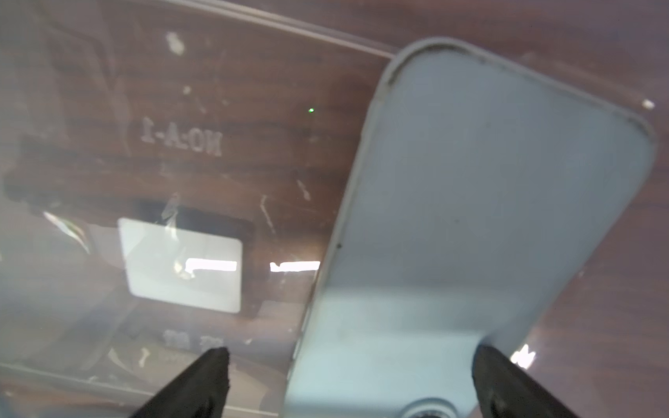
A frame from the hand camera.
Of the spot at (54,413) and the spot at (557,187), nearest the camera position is the spot at (557,187).
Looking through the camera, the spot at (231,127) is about 0.081m away.
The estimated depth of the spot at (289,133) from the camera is 0.082m.
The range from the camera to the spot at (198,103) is 0.079m.
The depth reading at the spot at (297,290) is 0.102m.
